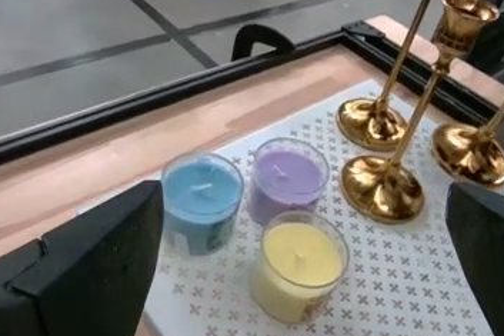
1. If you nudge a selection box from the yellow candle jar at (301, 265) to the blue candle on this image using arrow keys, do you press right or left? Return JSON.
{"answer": "left"}
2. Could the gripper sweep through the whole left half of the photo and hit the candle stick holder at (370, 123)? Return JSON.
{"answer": "no"}
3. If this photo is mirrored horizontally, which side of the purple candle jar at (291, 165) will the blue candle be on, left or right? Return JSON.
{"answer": "right"}
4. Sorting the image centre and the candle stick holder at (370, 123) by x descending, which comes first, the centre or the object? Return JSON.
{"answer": "the object"}
